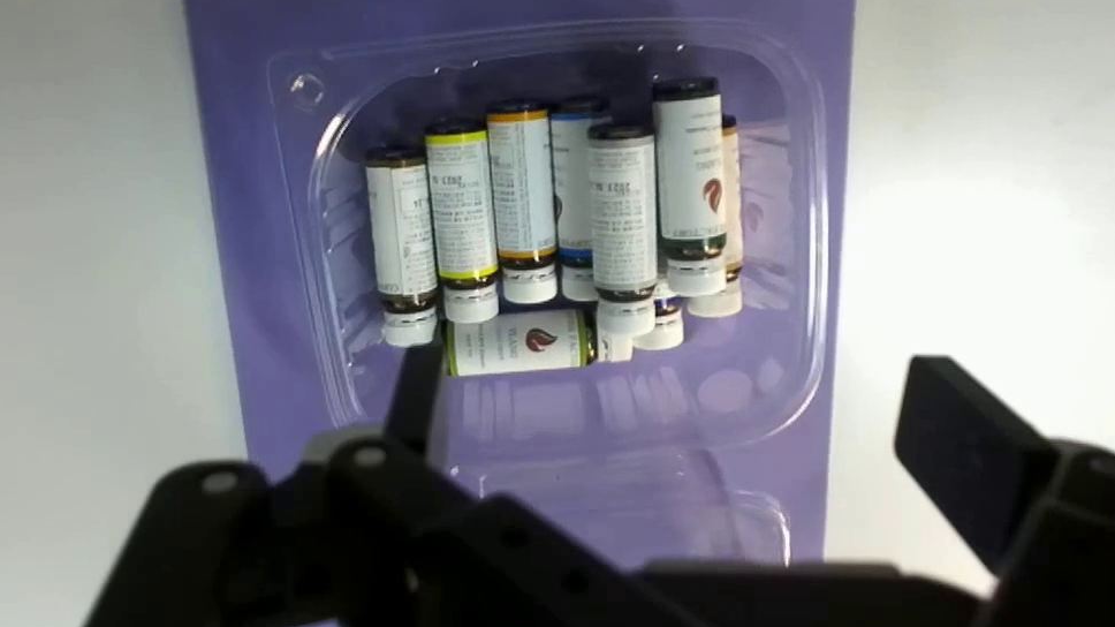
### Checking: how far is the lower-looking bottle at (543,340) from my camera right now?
33.8 cm

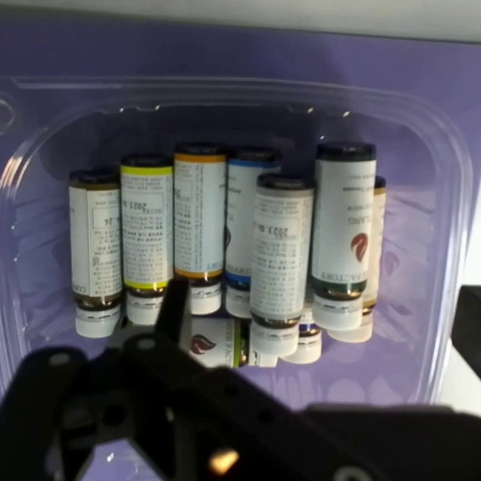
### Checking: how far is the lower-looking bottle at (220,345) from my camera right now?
23.6 cm

